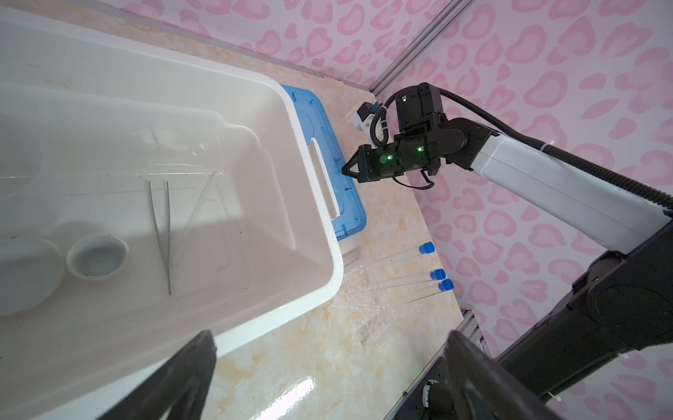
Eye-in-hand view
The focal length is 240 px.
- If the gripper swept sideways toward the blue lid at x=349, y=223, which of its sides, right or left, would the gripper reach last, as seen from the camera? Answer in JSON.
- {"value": "right"}
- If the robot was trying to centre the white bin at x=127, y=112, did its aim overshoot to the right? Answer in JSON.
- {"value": "yes"}
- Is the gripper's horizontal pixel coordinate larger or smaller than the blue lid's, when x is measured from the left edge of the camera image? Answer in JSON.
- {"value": "smaller"}
